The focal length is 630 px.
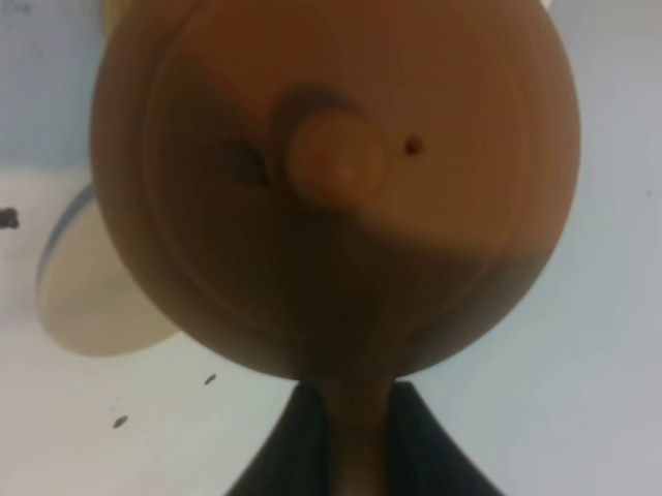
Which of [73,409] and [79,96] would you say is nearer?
[79,96]

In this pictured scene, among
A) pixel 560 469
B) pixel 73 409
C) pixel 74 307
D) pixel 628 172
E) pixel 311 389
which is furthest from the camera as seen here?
pixel 560 469

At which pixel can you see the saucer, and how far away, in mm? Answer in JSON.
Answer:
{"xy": [94, 295], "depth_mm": 257}

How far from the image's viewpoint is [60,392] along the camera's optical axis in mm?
291

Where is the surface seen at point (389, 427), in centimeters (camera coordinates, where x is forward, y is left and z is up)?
(10.1, -0.9, -2.8)

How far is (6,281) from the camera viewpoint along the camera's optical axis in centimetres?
22.8

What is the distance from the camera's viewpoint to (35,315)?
248mm

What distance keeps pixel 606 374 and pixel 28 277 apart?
0.427m

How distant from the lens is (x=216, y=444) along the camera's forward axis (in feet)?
1.524

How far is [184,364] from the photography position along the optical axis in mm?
361

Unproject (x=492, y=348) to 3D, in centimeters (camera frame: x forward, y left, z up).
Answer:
(53.4, -13.5, -8.3)

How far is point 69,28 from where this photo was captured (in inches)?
7.43

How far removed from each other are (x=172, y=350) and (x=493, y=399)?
309mm

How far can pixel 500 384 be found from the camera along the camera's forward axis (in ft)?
1.761

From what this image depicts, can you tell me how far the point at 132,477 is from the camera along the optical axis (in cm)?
40.2

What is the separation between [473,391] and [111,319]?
1.191 feet

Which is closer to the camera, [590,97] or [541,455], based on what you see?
[590,97]

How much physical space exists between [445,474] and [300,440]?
22 mm
